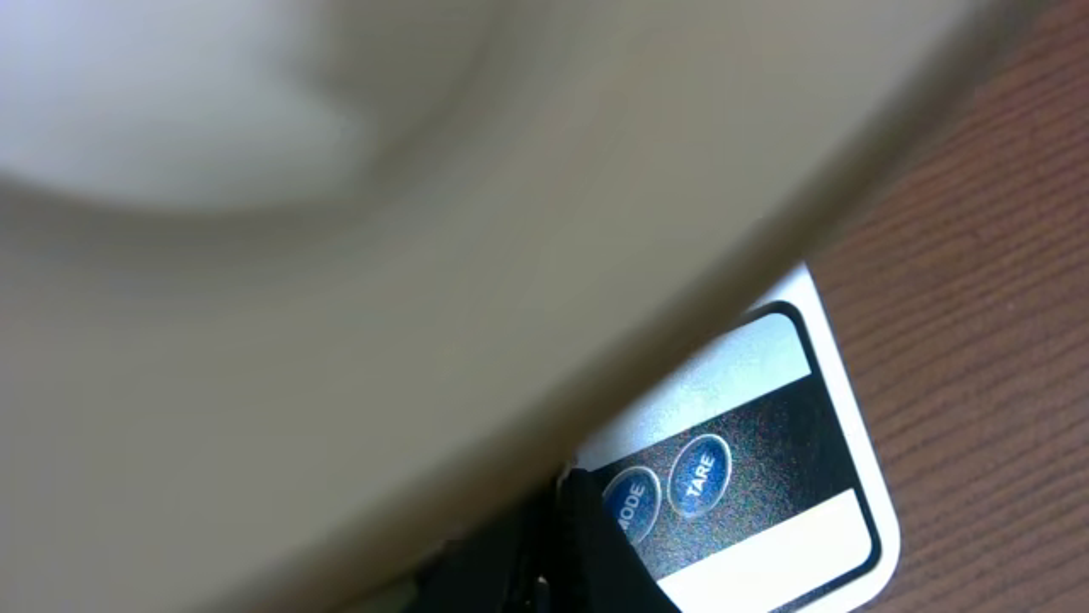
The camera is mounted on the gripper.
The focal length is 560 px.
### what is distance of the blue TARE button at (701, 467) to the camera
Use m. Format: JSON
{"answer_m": 0.099}

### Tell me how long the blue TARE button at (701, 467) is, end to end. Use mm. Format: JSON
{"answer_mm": 15}

